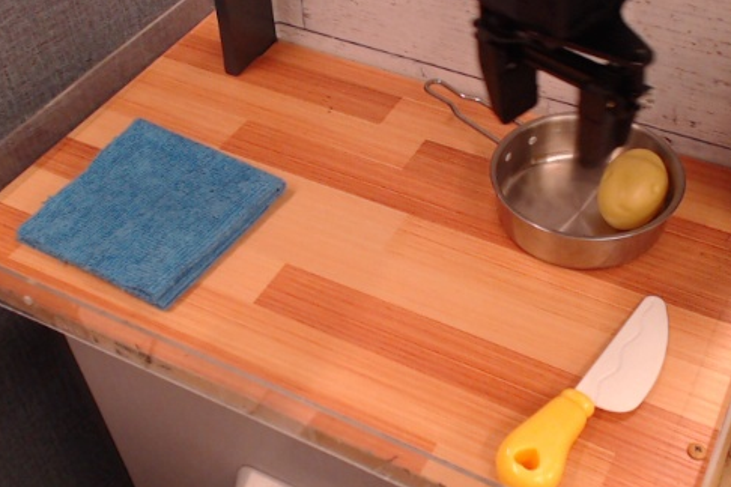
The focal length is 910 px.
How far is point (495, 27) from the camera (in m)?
0.43
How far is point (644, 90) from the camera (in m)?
0.39
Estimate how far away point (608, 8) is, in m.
0.41
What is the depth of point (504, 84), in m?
0.45
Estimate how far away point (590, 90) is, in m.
0.39
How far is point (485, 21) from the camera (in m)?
0.44
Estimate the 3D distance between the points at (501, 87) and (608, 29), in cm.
7.0
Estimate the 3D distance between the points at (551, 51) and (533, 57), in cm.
1.1
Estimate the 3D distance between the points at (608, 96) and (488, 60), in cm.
7.2
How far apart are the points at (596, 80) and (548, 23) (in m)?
0.03
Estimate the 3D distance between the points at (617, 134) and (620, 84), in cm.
4.1
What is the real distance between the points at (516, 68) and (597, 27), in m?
0.06
